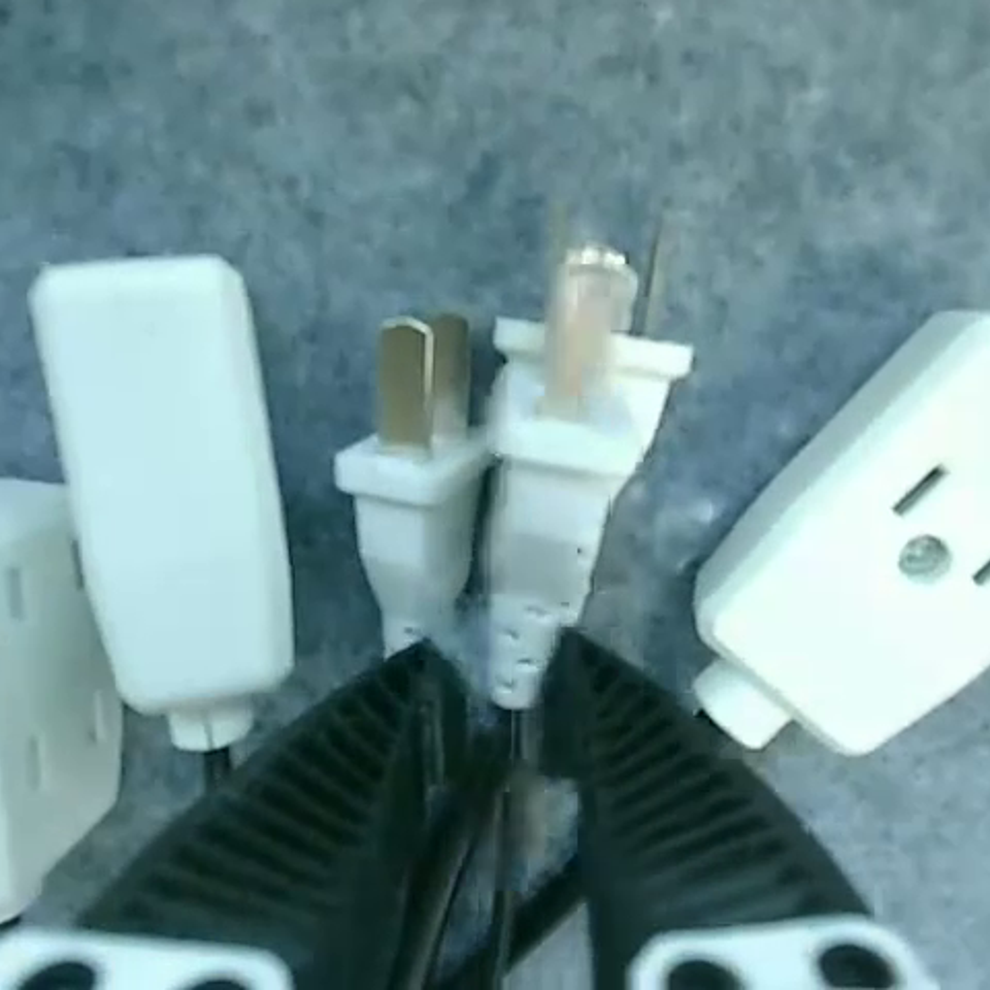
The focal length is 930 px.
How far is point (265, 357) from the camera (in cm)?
12.6
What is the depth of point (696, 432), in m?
0.123
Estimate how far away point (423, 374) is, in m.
0.106
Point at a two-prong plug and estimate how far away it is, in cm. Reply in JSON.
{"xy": [417, 481], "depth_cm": 10.6}
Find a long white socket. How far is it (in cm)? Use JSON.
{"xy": [161, 485], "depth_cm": 10.1}
